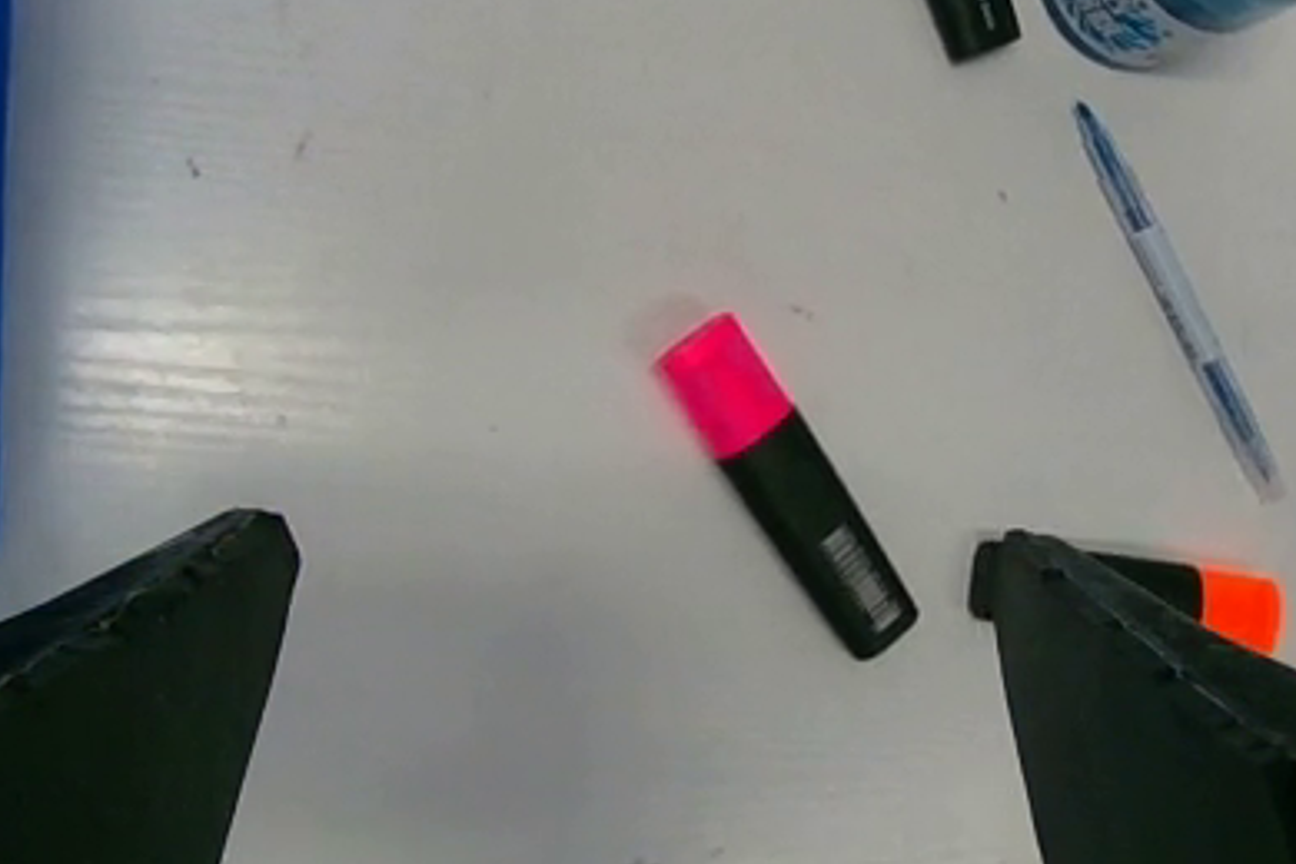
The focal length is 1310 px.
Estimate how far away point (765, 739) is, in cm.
36.8
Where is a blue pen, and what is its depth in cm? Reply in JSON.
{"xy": [1128, 201], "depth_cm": 41.5}
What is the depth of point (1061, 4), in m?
0.402
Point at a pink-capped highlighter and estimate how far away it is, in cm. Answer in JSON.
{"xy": [742, 410], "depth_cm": 35.1}
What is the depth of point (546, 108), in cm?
35.4
